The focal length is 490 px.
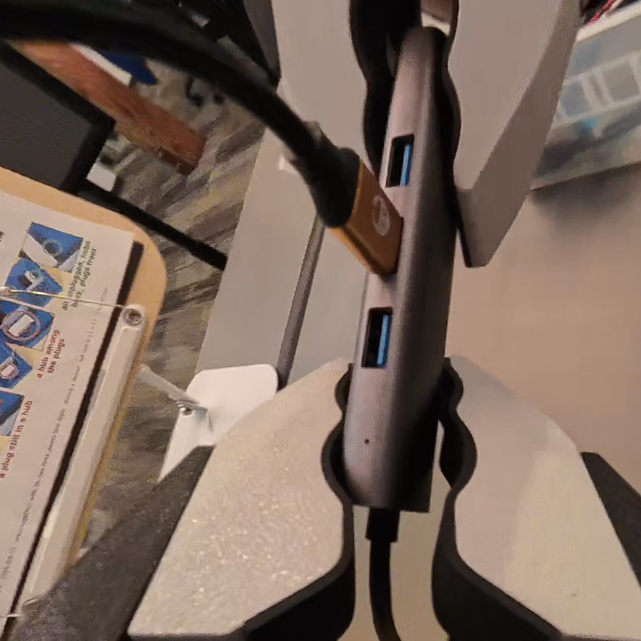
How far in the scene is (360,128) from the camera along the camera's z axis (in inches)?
4.95

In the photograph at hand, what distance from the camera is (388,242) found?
0.333 feet

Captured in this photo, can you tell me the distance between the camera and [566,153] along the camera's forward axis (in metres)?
0.292

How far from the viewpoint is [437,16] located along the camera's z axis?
0.173 m

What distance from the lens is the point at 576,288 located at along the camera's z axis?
276 mm

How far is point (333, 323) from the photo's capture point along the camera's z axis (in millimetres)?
438

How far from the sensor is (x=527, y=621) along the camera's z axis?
0.182ft

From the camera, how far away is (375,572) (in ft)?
0.325

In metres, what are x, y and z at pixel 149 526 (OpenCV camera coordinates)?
(-0.026, 0.033, 0.079)

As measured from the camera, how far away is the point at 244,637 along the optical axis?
0.060 m
